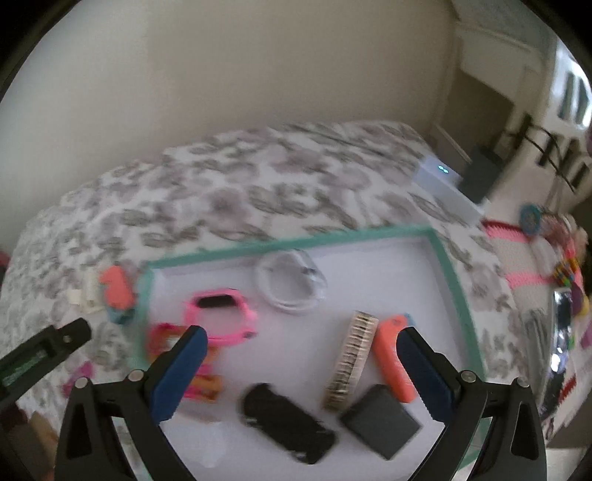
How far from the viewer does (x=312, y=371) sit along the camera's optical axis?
6.64 inches

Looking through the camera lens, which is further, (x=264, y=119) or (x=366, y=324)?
(x=264, y=119)

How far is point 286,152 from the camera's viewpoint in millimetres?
315

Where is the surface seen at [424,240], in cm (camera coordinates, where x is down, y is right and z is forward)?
(-2.1, 13.0, 21.4)

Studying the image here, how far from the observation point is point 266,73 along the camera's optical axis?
0.31 m

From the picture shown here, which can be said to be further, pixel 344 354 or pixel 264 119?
pixel 264 119

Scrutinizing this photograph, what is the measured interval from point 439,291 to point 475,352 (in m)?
0.07

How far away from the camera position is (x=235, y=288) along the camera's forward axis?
207 mm

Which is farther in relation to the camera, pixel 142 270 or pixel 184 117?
pixel 184 117

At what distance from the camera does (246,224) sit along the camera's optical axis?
0.25 meters

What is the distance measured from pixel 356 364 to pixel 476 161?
0.829 feet

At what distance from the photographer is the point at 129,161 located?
1.185 ft

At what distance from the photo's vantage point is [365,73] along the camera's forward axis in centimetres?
31.5

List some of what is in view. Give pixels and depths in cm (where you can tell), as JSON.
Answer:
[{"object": "pink-striped cloth", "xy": [518, 255]}, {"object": "tray", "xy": [455, 281], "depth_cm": 17.6}, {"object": "black car", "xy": [288, 421], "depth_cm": 12.2}, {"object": "orange case", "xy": [390, 362], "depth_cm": 14.9}, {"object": "phone", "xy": [562, 329]}, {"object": "pink watch", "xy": [222, 314], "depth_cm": 19.3}]

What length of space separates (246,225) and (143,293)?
132 millimetres

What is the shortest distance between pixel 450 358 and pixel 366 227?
0.535 feet

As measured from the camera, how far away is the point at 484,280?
202 mm

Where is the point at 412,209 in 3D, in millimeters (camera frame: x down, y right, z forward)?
(-64, 140, 254)
